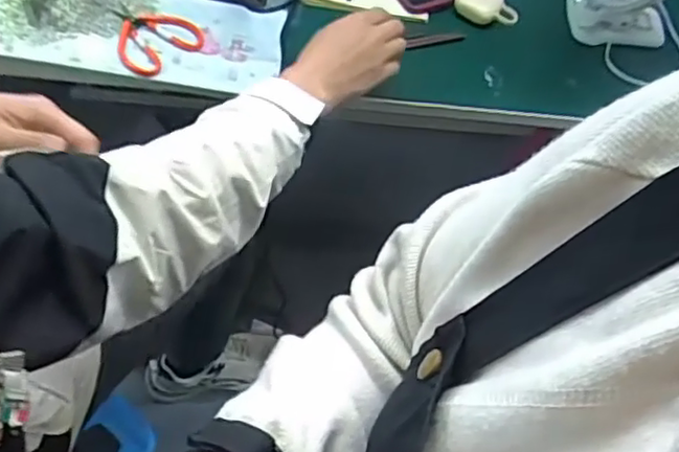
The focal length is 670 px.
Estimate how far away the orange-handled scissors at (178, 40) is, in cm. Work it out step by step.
Edge pixels: (116, 45), (205, 45)
True span parallel to the image plane ≈ 10.3 cm
Span in the image = 205 - 116 = 89 px
Depth = focal length · true span / span in the image = 670 · 10.3 / 89 = 77.5 cm
